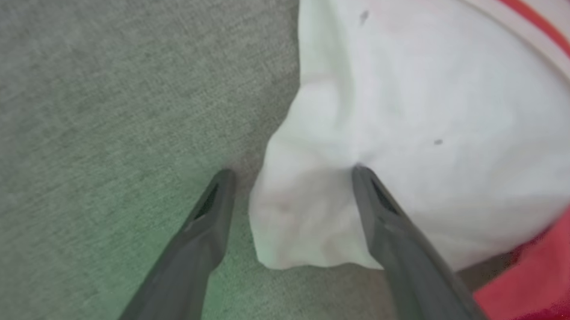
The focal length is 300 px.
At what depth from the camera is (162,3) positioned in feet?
0.358

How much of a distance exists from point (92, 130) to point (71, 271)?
0.058 m

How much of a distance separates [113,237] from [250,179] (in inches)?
2.31

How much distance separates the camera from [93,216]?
4.73 inches

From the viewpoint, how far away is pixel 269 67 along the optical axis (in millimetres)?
115

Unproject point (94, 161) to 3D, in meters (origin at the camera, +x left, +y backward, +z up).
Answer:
(0.073, -0.117, -0.001)

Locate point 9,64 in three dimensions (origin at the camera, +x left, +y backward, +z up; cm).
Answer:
(10.5, -11.0, 3.6)

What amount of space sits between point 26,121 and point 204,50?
2.87 inches

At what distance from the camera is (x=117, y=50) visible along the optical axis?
11.1cm

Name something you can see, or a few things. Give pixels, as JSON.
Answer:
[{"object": "white sleeve", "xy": [425, 104]}]

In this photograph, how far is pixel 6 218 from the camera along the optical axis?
0.119 m

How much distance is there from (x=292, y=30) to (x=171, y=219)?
8.9 centimetres

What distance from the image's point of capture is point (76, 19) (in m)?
0.108

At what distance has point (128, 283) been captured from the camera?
0.412 feet

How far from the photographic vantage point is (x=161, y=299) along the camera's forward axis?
0.212 ft
